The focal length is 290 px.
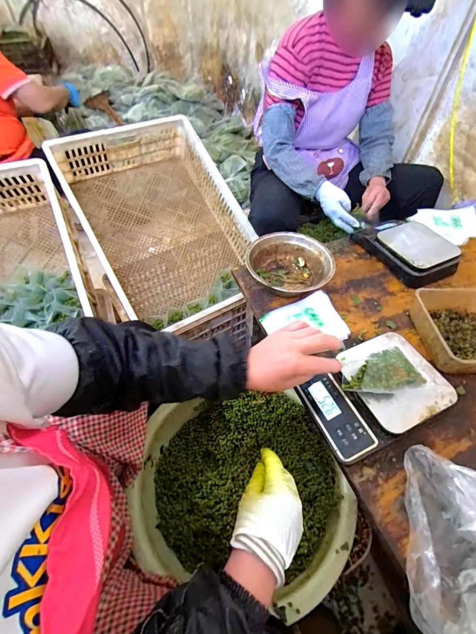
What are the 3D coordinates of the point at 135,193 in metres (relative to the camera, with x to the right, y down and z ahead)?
(-0.360, -0.436, 1.008)

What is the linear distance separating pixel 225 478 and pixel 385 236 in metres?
0.653

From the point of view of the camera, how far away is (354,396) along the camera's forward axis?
1.492 feet

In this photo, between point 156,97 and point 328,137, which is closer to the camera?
point 328,137

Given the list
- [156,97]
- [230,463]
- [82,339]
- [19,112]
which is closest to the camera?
[82,339]

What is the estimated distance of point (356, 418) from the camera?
1.441 feet

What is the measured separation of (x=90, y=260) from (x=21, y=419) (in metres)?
1.291

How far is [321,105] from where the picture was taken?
0.877 meters

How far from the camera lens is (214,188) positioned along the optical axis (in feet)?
3.199

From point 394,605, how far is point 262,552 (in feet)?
1.952

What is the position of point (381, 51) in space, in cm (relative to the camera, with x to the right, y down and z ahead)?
(41.8, -77.2, 83.4)

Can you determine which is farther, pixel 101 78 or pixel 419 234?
pixel 101 78

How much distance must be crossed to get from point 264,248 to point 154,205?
549 mm

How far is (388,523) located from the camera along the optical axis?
1.256ft

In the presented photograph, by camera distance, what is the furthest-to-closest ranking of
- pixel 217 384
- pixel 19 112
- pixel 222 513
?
1. pixel 19 112
2. pixel 222 513
3. pixel 217 384

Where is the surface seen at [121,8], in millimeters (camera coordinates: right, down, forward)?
(-781, -2061, 1916)

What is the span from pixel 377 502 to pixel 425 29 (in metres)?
1.234

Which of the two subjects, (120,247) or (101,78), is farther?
(101,78)

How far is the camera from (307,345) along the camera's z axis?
373mm

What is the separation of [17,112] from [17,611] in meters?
1.511

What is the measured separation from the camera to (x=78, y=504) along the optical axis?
243mm

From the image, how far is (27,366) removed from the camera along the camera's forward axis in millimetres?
251

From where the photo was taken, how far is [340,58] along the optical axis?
0.826 metres
